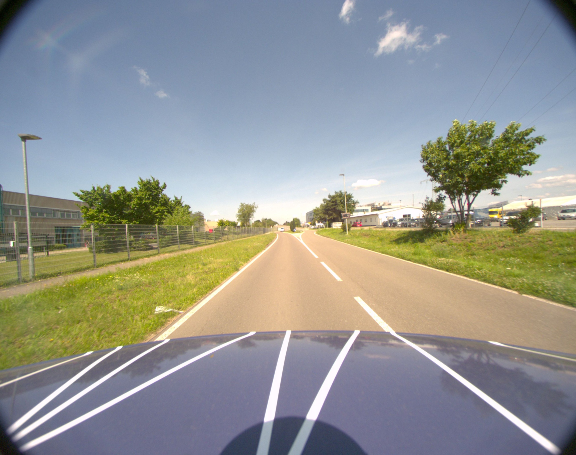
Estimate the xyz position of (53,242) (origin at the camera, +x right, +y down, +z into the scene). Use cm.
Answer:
(-885, 50, 760)

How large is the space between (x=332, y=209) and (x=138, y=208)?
50.3 metres

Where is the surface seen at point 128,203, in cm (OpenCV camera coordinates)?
(-1709, -276, 2156)

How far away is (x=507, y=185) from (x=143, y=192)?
29.7 m

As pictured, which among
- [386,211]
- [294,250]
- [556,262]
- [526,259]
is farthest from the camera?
[386,211]

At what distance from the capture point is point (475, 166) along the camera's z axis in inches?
389

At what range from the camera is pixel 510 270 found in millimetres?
6959

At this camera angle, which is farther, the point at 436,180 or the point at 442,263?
the point at 436,180

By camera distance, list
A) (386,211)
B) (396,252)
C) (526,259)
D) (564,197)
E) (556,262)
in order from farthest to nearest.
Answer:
(386,211)
(564,197)
(396,252)
(526,259)
(556,262)

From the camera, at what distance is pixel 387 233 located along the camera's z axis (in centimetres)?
1962

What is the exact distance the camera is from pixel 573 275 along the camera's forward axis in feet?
18.7

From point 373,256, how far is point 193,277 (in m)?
8.71

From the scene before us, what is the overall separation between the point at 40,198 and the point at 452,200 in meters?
60.8

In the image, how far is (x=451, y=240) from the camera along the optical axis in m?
11.4

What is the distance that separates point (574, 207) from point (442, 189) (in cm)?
3899

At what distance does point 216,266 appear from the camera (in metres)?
9.53

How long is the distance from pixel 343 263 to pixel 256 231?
1700 inches

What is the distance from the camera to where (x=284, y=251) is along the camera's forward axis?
1443 cm

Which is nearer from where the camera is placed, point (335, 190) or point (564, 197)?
point (564, 197)

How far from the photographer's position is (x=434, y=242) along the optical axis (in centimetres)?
1241

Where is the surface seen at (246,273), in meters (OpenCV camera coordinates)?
(-1.62, 1.67, 7.74)

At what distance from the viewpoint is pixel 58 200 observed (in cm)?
4035

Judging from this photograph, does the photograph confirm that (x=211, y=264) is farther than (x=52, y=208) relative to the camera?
No
